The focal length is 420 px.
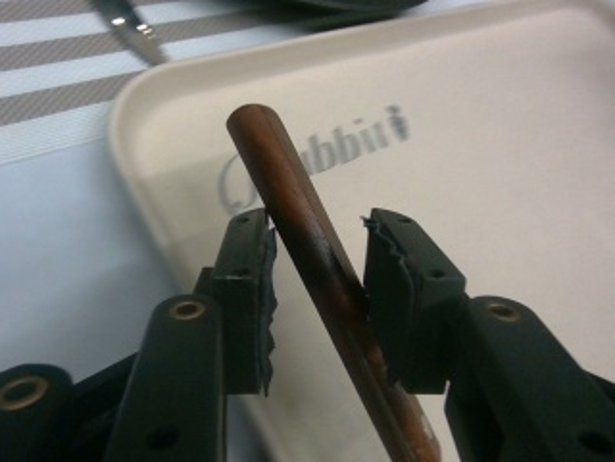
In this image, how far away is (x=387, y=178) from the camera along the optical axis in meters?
0.178

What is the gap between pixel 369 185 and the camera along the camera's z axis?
0.173 metres

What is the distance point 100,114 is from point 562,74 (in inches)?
10.74

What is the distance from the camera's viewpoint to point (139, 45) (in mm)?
164

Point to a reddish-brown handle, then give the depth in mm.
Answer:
(306, 239), 97 mm

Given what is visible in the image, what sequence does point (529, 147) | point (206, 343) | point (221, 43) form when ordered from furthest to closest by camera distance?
point (529, 147) → point (221, 43) → point (206, 343)

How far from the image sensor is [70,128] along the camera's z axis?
0.457 ft

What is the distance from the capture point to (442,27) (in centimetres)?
23.6

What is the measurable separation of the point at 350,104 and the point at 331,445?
13.8cm

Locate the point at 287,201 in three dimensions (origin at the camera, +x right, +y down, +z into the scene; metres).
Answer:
(-0.005, -0.007, 0.098)

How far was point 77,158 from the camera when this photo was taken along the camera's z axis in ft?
0.444

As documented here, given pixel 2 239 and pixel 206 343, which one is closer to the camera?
pixel 206 343

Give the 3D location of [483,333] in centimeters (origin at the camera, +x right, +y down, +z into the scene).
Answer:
(2.7, 1.6, 6.7)

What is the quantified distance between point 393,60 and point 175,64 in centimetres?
11.5

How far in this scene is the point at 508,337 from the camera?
0.066m

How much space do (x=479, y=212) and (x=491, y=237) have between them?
12 millimetres

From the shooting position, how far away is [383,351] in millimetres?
89

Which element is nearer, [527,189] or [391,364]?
[391,364]
